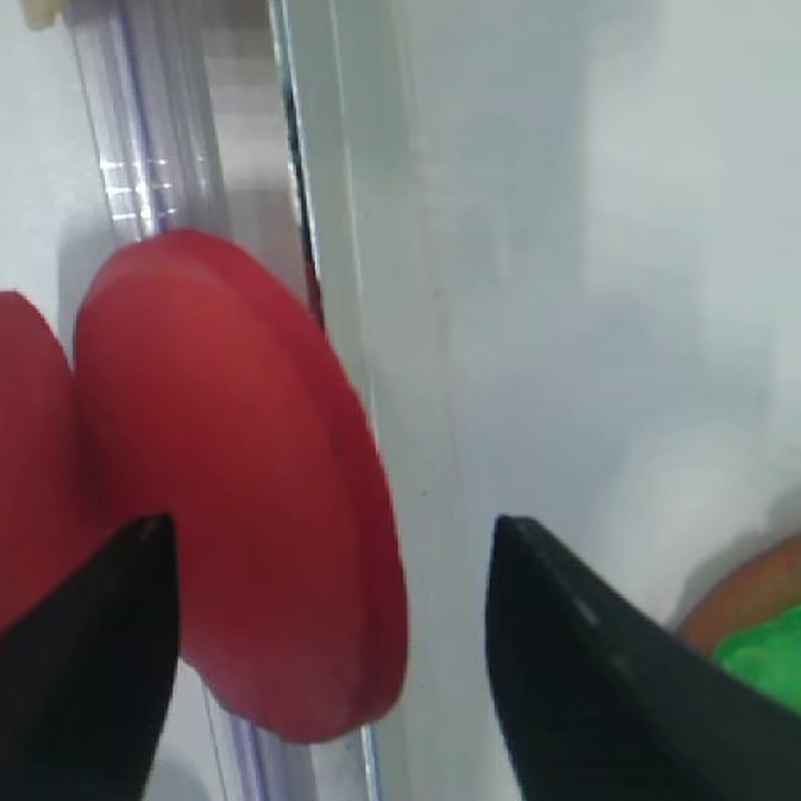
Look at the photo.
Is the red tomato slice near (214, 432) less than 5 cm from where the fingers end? yes
